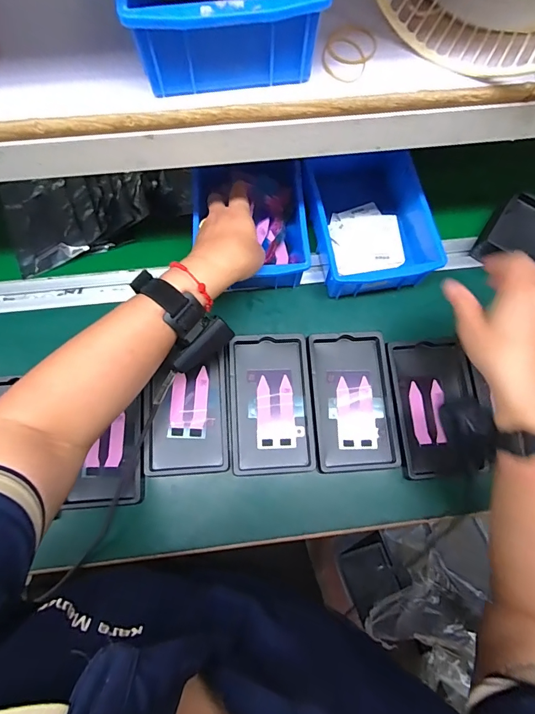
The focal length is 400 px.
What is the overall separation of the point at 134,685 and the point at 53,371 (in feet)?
0.745

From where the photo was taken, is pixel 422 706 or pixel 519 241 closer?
pixel 422 706

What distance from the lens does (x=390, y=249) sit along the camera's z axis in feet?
1.674

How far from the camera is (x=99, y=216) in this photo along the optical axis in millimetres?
490

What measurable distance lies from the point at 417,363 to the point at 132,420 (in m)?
0.342

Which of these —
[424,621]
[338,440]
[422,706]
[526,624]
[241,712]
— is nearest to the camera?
[241,712]

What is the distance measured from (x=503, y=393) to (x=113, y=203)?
47.7 cm

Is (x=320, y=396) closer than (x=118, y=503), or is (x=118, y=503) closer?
(x=118, y=503)

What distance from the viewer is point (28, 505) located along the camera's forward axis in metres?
0.268

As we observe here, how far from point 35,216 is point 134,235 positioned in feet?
0.439

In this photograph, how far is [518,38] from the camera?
30.7cm

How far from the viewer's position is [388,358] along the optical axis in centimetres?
47.8

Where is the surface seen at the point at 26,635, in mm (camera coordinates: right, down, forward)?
(-127, 147, 212)

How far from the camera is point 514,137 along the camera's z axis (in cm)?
36.1

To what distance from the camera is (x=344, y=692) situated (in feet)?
0.782

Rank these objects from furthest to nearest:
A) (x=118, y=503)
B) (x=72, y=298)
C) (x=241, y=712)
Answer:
(x=72, y=298) > (x=118, y=503) > (x=241, y=712)

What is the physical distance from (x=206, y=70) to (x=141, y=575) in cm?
39.1

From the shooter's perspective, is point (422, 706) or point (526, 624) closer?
point (422, 706)

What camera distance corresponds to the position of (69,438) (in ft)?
1.071

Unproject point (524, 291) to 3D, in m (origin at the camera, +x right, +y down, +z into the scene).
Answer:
(0.212, -0.054, 0.331)

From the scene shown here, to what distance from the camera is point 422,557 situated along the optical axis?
0.718 metres

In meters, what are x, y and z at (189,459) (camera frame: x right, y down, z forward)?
(-0.088, 0.115, 0.452)

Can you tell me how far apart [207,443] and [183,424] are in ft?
0.117
